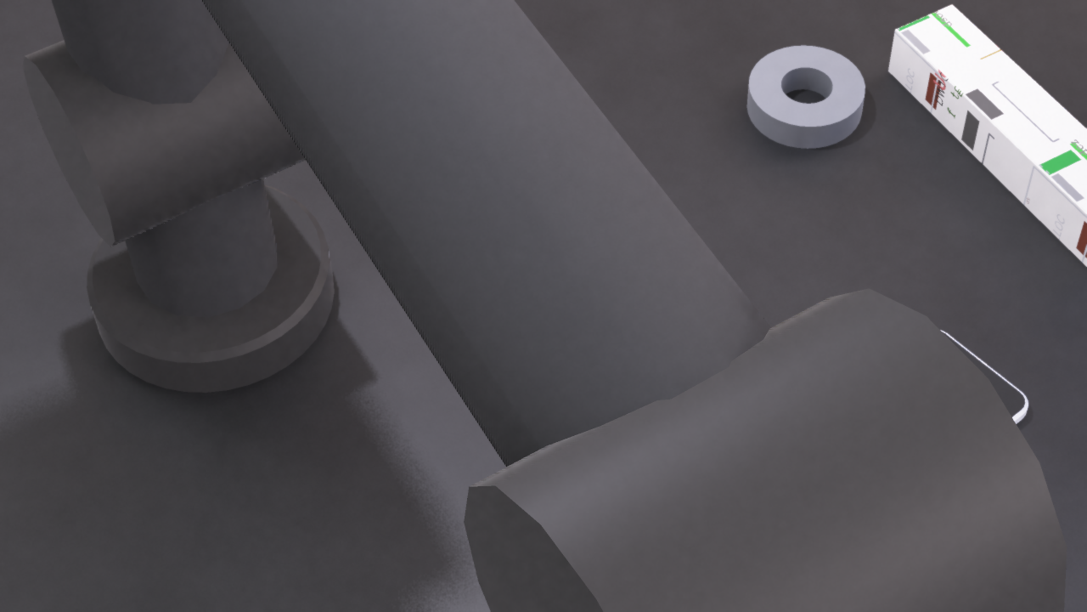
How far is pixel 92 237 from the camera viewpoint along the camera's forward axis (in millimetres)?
1131

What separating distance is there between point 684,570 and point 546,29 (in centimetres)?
84.7

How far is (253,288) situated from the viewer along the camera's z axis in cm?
104.8

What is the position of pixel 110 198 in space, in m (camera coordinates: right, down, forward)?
(-0.211, -0.052, 0.925)

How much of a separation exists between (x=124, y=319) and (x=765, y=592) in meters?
0.680

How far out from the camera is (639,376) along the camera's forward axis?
0.473m

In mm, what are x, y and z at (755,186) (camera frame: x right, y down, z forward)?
(128, -72, 1146)

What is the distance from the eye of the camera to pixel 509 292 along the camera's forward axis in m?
0.495

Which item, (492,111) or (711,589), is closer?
(711,589)

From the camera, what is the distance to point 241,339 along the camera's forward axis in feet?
3.395

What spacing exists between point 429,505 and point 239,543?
10.1 centimetres

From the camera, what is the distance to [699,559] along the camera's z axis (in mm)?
429

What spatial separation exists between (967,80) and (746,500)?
76.3 centimetres

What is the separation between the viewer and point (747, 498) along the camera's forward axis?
1.434 feet

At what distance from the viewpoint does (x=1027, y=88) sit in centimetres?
114.2

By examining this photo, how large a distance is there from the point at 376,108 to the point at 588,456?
0.438ft

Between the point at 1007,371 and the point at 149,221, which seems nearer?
the point at 149,221

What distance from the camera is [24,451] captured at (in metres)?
1.033

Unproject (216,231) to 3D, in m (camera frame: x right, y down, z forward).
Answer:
(-0.172, -0.039, 0.998)

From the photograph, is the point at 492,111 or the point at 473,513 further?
the point at 492,111

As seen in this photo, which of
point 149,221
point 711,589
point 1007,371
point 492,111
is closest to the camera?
point 711,589

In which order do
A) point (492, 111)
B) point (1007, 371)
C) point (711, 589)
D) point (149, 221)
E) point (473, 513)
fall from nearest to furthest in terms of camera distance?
point (711, 589) < point (473, 513) < point (492, 111) < point (149, 221) < point (1007, 371)

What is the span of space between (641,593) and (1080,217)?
2.393 ft
